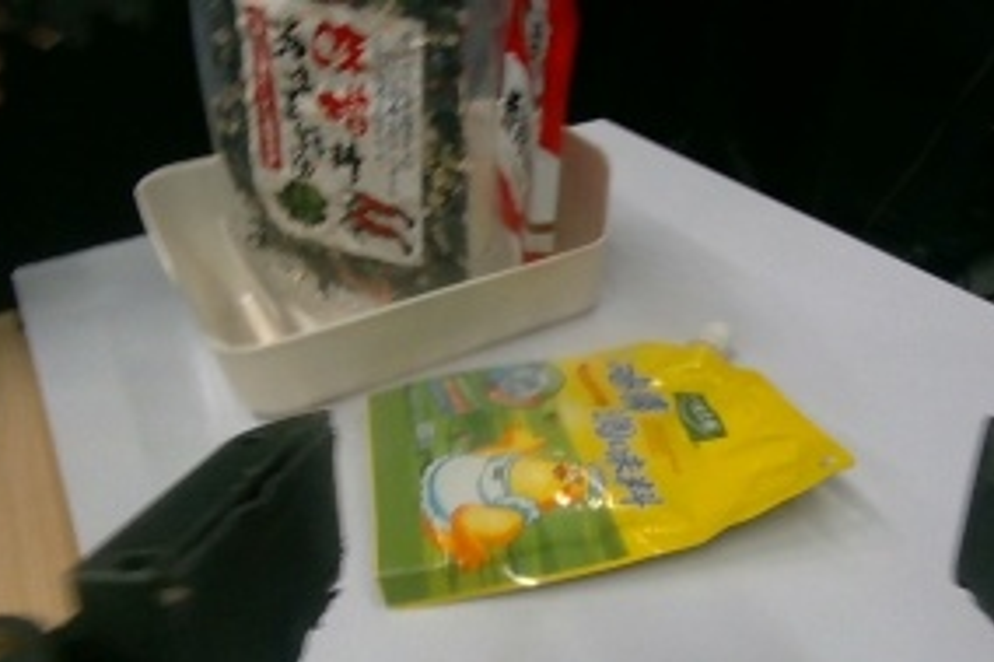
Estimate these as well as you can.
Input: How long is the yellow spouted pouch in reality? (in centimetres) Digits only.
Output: 19.8
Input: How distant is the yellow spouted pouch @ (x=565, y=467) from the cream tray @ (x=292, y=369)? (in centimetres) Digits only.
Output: 14.4
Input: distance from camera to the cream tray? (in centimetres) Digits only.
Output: 36.7
